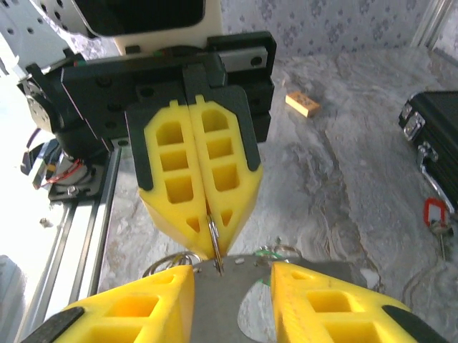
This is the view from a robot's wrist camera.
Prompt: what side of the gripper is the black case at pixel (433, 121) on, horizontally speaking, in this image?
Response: Right

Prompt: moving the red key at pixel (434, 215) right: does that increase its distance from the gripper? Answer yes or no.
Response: Yes

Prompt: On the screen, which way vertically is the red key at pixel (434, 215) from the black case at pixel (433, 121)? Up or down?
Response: Down

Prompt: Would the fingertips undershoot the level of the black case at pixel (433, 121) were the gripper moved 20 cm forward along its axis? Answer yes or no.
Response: Yes

